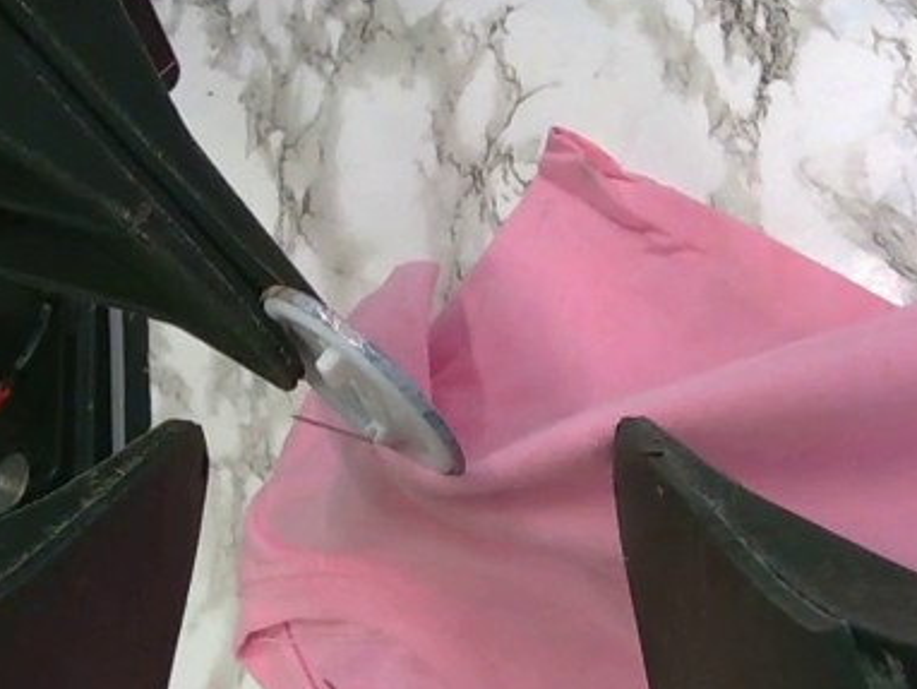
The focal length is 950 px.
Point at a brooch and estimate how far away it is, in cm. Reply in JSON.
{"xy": [366, 385], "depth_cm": 14.3}
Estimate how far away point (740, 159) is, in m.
0.309
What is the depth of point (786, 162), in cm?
30.0
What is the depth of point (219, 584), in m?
0.358
